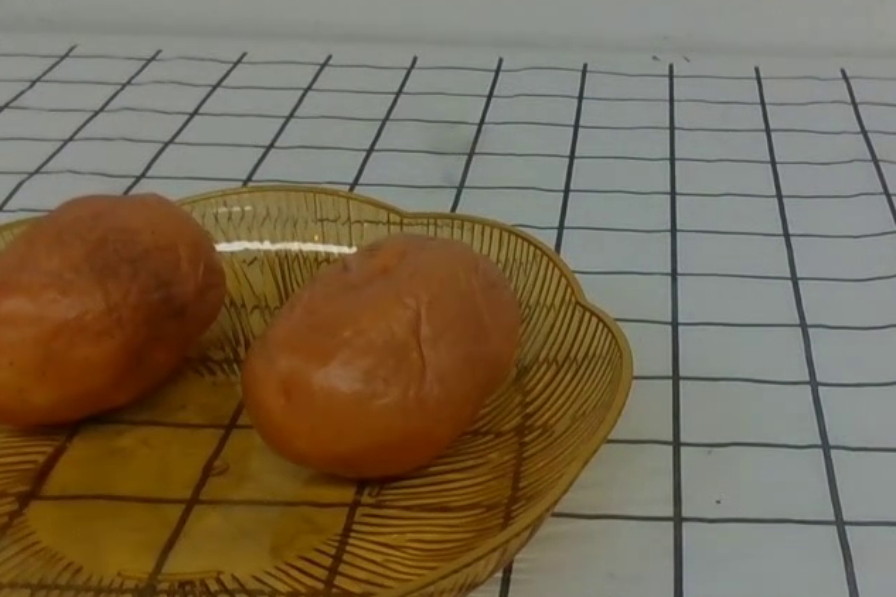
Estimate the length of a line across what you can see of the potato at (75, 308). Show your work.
Real size ≈ 6.0 cm
Opposite edges: (10, 243), (155, 388)
Apparent size = √((155 − 10)² + (388 − 243)²) = 205 px
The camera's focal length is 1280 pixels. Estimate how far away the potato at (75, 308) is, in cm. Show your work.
Depth = focal length × real size / apparent size = 1280 × 6.0 / 205 = 37.5 cm
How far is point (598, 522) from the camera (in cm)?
38.4
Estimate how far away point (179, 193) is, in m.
0.575
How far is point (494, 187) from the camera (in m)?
0.589
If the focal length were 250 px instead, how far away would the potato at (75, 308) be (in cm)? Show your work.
Depth = focal length × real size / apparent size = 250 × 6.0 / 205 = 7.3 cm
